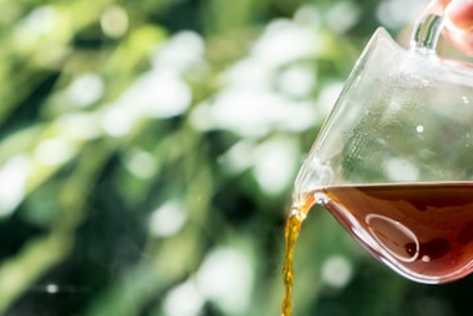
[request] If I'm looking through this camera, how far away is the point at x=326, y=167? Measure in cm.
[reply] 73.1 centimeters
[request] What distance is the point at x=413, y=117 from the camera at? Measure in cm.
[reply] 73.1 centimeters
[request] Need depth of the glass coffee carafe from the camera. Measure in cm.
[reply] 72.7 centimeters
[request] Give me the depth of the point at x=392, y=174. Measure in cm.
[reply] 72.1 centimeters
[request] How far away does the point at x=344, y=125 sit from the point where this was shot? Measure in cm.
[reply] 73.2 centimeters
